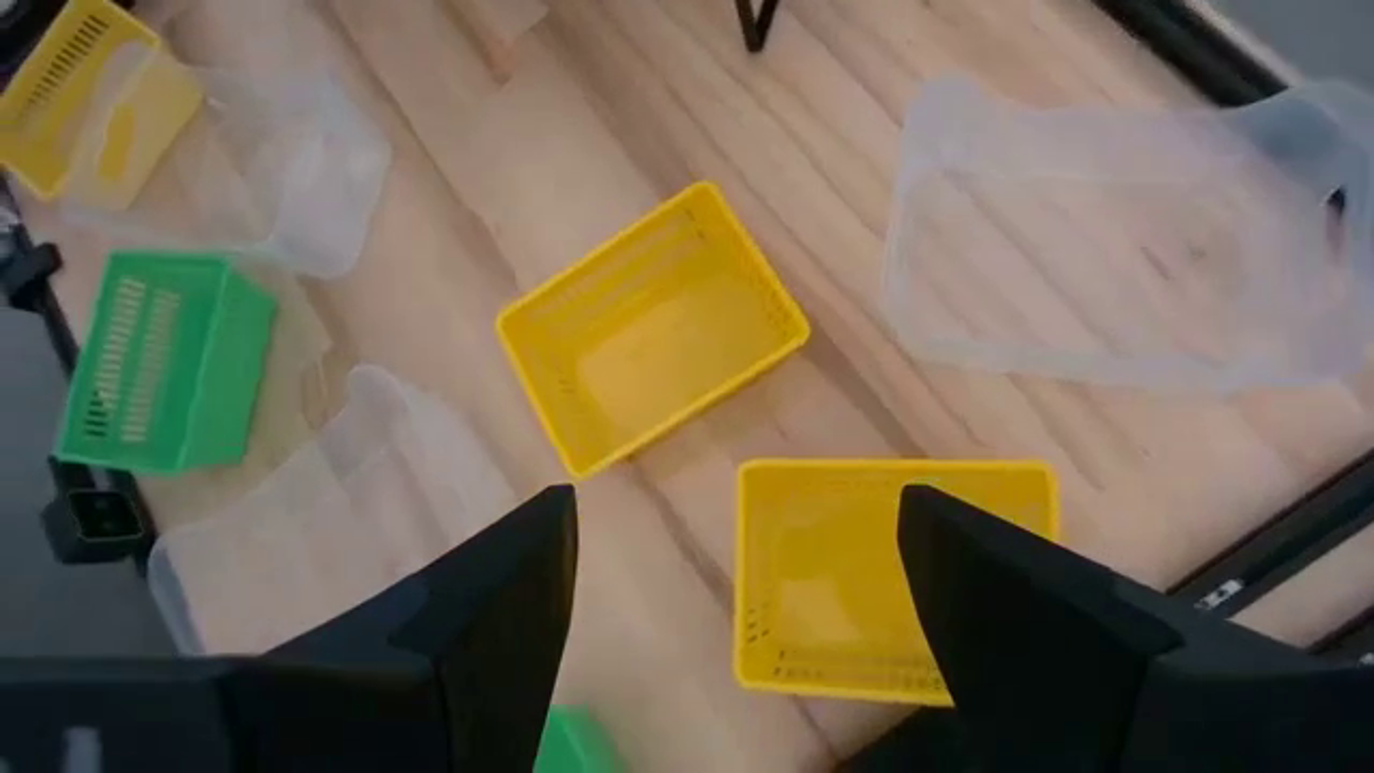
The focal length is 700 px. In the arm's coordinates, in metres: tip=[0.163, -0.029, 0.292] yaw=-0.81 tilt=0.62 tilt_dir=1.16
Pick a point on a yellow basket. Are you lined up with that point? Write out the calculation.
Yellow basket: pixel (827, 630)
Spot straight below the gripper: (842, 532)
Gap right in the image: about -0.011 m
Gap up in the image: about -0.053 m
Image right, in the arm's axes = (cos(yaw), sin(yaw)) = (cos(-0.81), sin(-0.81)) = (0.689, -0.724)
Image up, in the arm's axes = (-sin(yaw), cos(yaw)) = (0.724, 0.689)
Move = gap right * image right + gap up * image up = -0.011 * (0.689, -0.724) + (-0.053) * (0.724, 0.689) = (-0.046, -0.029) m
New position = tip + move = (0.163, -0.029) + (-0.046, -0.029) = (0.117, -0.058) m
Distance to move = sqrt((-0.046)^2 + (-0.029)^2) = 0.054 m
Lined up (within 0.02 m)? 0.054 >= 0.02, so no
